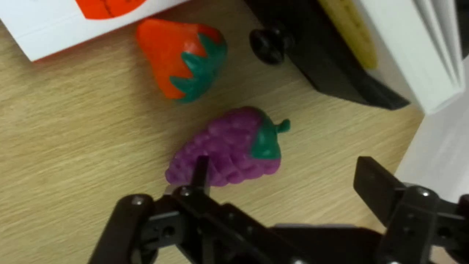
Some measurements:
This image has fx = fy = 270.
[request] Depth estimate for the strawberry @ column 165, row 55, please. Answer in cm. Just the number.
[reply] 13.3
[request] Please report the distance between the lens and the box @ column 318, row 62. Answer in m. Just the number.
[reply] 0.142
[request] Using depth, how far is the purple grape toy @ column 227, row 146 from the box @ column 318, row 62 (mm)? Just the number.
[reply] 69
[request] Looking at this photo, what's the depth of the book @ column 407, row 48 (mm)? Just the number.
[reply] 77
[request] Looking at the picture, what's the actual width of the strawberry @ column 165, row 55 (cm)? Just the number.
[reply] 4.1
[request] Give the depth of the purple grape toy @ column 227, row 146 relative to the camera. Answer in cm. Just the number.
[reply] 16.2
